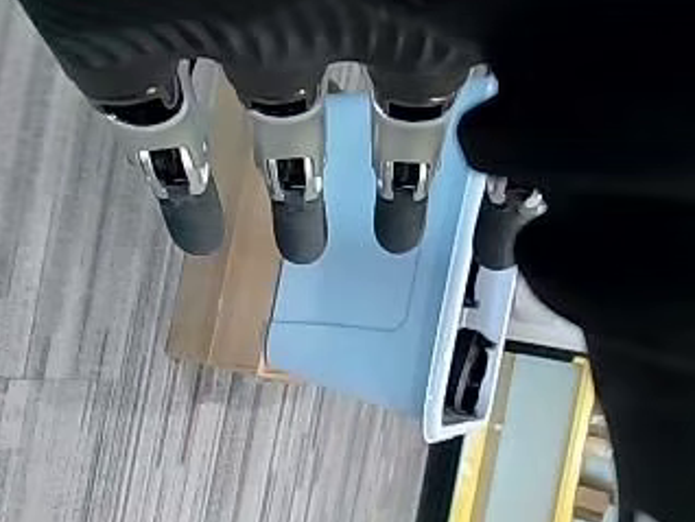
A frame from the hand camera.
(1) Checking: how far is pixel [178, 101] from my camera right now? (in inches)
Solution: 4.9 inches.
(2) I'm wondering how far pixel [105, 79] is from pixel [317, 239]. (in inches)
Solution: 3.6 inches.
(3) Please determine whether pixel [313, 5] is closer to the camera than pixel [460, 256]. Write 1 for yes and 0 for no.
Solution: 1
(4) Compared to pixel [632, 435], how much farther from the lens is pixel [317, 239]? (in inches)
Solution: 5.0 inches.
(5) please estimate depth for pixel [12, 520]
(in inches)
Solution: 25.2 inches.
(6) Find the depth of pixel [105, 79]. (in inches)
Solution: 4.2 inches.
